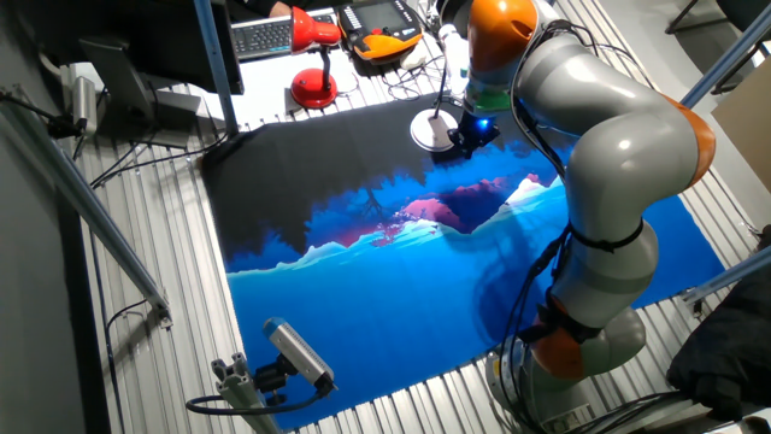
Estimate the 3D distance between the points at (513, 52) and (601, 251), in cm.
41.4
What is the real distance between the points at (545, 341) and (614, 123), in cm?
40.0
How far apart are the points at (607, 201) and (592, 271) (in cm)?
16.2
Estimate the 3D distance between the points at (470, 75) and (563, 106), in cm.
30.3
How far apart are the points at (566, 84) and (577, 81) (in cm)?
1.7
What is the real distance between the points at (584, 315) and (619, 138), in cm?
31.5
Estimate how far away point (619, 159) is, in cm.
72.7
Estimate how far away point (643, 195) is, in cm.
74.8
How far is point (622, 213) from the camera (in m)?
0.765
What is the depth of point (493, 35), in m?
0.991
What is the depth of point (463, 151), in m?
1.323
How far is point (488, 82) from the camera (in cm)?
109.4
